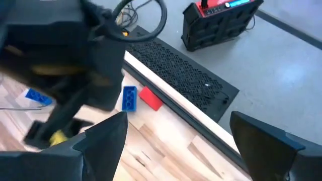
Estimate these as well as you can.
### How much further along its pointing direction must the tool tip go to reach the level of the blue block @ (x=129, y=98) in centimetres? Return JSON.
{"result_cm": 29.0}

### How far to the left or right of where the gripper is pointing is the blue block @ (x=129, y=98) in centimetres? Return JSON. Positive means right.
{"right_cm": -10.0}

